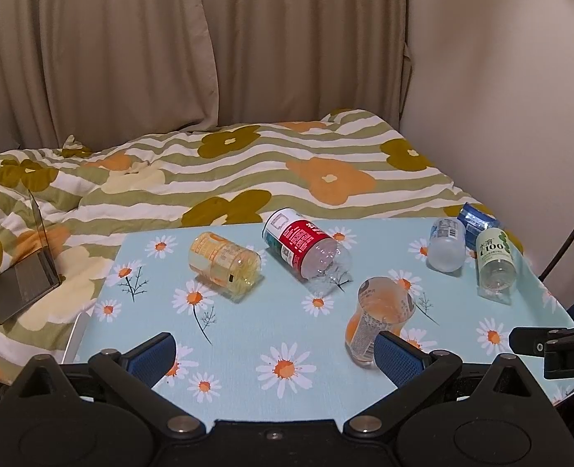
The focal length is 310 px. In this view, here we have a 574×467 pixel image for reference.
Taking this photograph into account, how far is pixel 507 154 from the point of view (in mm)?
830

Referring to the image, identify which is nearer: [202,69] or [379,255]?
[379,255]

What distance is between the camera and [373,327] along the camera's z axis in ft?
0.877

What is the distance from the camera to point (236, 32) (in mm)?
1185

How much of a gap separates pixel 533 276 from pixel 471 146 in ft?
2.741

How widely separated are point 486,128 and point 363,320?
1.025 m

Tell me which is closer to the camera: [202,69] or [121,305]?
[121,305]

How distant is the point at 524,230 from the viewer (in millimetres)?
800

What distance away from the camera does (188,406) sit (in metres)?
0.266

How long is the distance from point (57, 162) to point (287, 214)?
1249 millimetres

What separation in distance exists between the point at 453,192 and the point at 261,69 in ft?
3.352

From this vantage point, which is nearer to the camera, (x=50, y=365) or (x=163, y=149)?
(x=50, y=365)

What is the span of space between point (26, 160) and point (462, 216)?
1.428 metres

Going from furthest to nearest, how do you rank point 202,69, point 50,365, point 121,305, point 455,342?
point 202,69, point 121,305, point 455,342, point 50,365

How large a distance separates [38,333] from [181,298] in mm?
479

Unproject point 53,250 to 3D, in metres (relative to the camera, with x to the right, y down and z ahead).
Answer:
(-0.692, 0.031, 0.726)

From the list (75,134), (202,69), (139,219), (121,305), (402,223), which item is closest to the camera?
(121,305)

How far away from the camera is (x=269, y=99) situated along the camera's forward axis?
1.439 m

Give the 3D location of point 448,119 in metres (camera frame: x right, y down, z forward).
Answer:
(0.674, -0.493, 1.108)

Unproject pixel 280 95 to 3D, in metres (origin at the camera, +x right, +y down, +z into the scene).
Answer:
(-0.025, -0.691, 1.434)

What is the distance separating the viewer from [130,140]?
137.1cm

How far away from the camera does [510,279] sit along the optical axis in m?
0.362

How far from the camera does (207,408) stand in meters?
0.266
